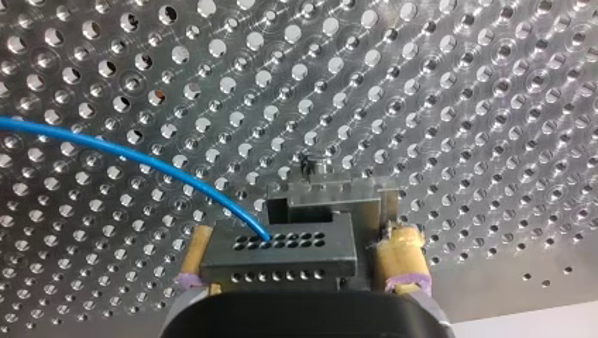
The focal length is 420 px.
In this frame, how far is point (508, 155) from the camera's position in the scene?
0.856 feet

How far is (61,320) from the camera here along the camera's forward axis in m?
0.31

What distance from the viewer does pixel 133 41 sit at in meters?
0.22

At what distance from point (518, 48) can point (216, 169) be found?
18.2cm

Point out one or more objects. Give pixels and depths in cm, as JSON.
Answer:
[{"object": "black connector", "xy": [282, 257], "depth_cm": 11.3}, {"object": "metal holder", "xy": [327, 197], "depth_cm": 12.9}]

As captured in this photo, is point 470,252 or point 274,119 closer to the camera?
point 274,119

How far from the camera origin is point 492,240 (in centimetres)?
29.3

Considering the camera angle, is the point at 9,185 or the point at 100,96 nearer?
the point at 100,96

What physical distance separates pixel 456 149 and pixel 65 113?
22.6 centimetres

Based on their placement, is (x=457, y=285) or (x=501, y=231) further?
(x=457, y=285)

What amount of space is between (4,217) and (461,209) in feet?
0.96

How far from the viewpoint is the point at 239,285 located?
11.7 cm

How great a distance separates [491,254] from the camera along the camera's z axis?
0.981ft

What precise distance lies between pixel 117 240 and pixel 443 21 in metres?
0.24

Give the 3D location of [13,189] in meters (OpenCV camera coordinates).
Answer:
(-0.174, 0.005, 0.258)

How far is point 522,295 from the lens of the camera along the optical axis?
1.049 feet

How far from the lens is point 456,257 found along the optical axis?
0.30 meters

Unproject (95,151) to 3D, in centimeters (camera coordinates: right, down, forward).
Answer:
(-12.0, -1.7, 24.8)
